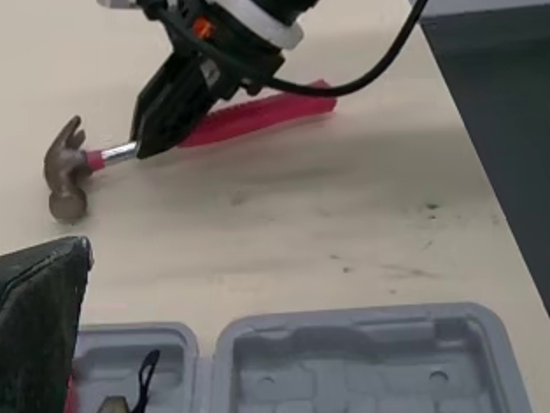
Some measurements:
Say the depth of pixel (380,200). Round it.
37 centimetres.

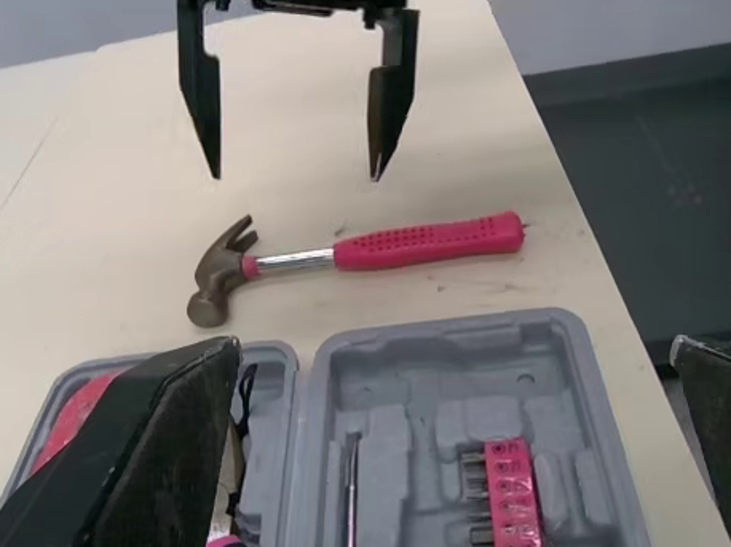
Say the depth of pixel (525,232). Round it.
34 centimetres.

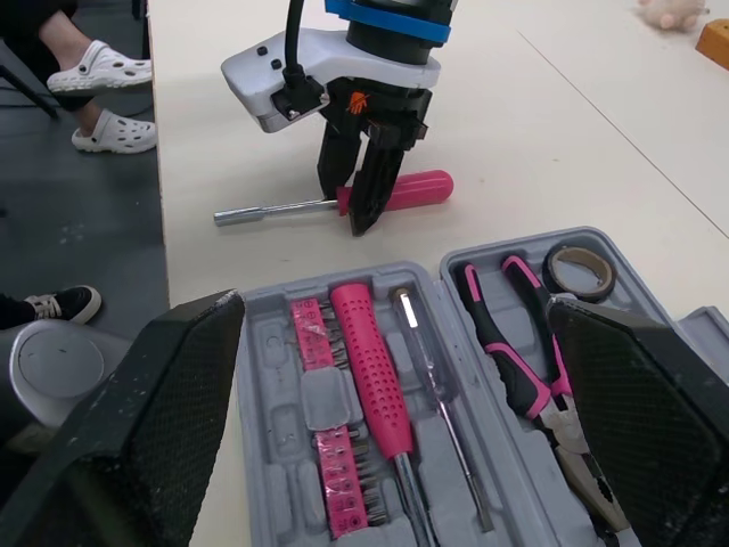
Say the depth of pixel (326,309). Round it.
27 centimetres.

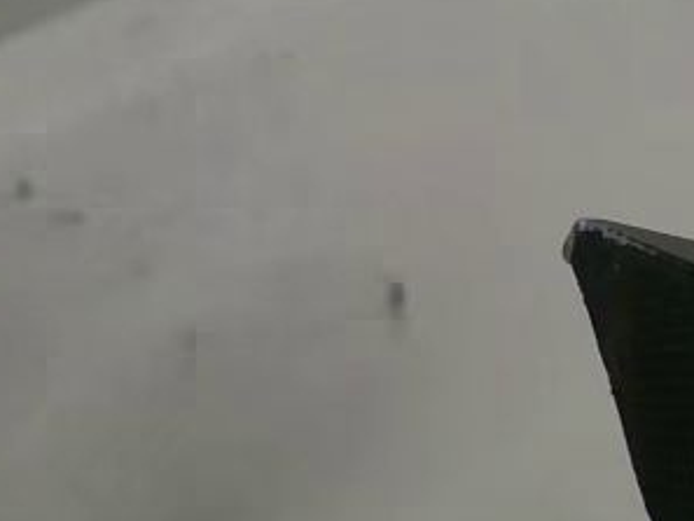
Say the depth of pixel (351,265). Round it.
19 centimetres.

